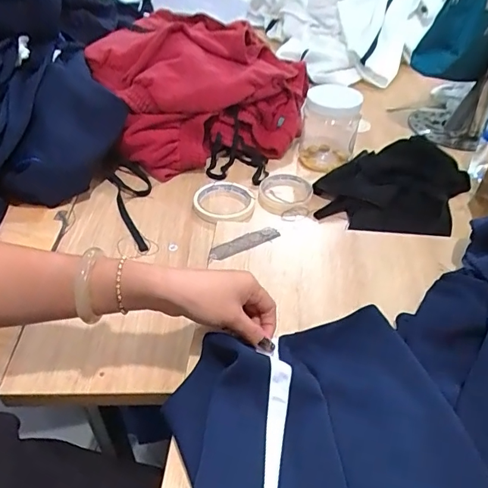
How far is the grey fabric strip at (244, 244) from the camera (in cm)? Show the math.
Edge pixels: (208, 257), (276, 229)
Real span ≈ 9.5 cm
Span in the image = √((276 - 208)² + (257 - 229)²) = 74 px
Focal length ≈ 450 px
Depth = focal length × real span / span in the image = 450 × 9.5 / 74 = 57.8 cm
